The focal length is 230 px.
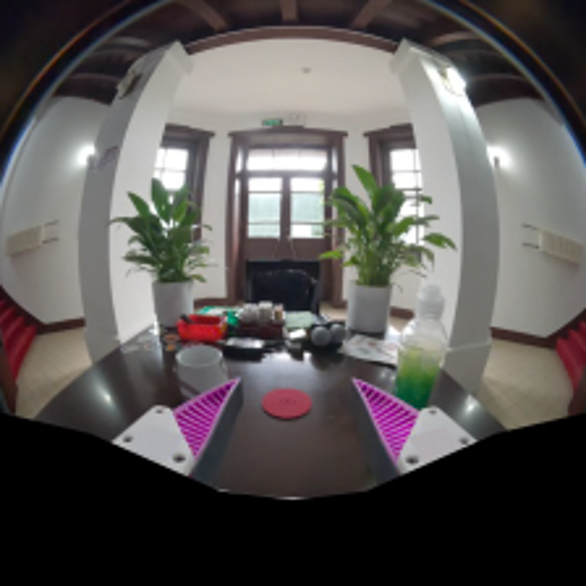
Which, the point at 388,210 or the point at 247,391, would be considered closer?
the point at 247,391

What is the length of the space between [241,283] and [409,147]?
3.591 meters

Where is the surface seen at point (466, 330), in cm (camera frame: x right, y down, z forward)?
(106.4, 24.2, 109.2)

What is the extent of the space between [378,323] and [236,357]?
466mm

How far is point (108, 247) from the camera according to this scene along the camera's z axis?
99.3cm

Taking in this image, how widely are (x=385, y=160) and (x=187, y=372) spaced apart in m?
3.895

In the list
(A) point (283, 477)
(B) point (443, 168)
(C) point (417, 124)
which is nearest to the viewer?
(A) point (283, 477)

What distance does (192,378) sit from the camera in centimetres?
32.1

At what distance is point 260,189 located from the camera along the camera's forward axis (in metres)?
3.567

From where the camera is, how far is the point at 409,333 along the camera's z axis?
0.832 feet

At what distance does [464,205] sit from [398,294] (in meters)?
2.527

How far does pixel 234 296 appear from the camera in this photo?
143.74 inches

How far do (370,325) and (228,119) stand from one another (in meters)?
3.959

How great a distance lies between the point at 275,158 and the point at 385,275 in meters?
3.572

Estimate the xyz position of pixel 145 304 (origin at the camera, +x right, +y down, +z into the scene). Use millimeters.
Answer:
(-1123, 98, 1452)

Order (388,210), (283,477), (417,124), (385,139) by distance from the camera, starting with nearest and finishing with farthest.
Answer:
(283,477)
(388,210)
(417,124)
(385,139)

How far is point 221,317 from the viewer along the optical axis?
681 millimetres

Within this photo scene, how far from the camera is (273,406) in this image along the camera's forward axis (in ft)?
1.192

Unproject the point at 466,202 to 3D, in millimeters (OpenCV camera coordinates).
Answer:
(965, -498, 921)

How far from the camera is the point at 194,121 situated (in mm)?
2669

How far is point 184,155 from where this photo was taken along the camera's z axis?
9.994 feet

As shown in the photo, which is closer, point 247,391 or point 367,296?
point 247,391
